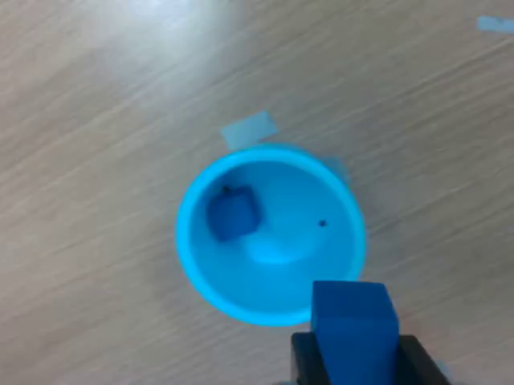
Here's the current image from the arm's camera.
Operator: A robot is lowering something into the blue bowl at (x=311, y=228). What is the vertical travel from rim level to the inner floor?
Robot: about 7.0cm
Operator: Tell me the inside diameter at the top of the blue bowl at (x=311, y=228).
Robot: about 9.1cm
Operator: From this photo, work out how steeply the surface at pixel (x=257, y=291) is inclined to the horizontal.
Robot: about 90°
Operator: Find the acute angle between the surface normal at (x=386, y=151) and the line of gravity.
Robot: about 0°
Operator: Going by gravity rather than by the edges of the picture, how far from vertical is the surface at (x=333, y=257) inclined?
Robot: about 2°
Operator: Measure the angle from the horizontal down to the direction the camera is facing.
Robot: about 74°
